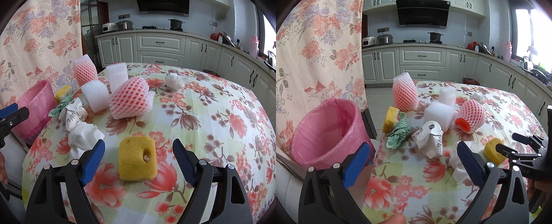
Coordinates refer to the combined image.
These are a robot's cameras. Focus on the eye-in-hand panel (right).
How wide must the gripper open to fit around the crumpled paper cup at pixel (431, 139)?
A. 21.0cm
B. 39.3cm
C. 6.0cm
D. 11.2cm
C
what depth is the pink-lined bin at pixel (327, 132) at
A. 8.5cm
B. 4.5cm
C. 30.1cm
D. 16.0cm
C
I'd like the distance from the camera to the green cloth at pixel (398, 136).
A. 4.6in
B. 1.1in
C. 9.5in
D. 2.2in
C
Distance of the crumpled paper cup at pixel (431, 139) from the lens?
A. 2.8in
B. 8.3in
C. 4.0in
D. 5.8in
B
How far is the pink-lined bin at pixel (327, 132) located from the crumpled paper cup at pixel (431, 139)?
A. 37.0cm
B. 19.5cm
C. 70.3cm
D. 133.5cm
A
